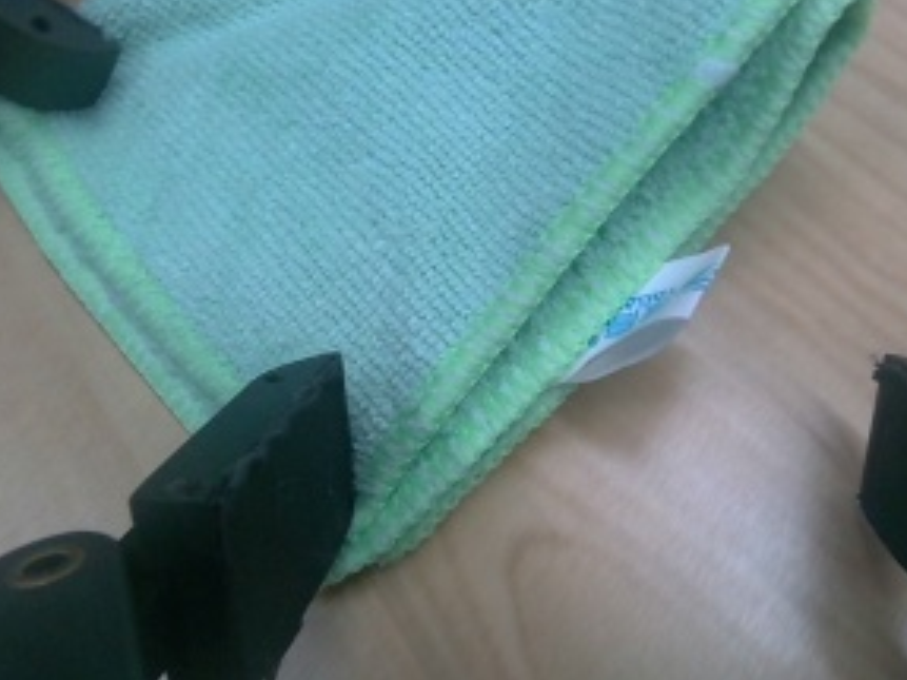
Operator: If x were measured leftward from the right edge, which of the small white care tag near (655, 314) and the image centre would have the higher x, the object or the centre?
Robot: the centre
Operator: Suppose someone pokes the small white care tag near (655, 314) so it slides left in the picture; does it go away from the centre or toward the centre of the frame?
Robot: toward the centre
